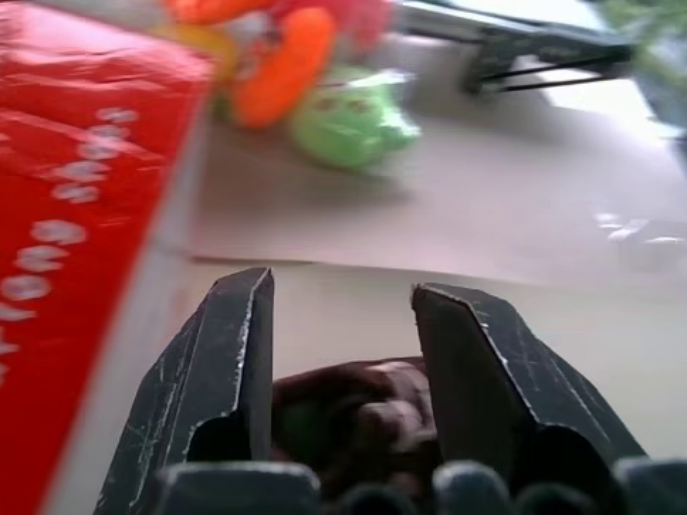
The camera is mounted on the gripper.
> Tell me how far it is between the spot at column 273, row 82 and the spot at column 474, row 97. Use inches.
~8.1 inches
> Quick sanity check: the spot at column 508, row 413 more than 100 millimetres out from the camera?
No
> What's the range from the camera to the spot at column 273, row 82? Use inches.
Somewhere near 11.3 inches.
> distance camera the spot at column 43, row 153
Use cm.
14.3 centimetres, roughly.
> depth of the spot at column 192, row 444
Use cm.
That's 5.9 centimetres.
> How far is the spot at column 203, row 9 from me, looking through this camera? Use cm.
26.6 centimetres.
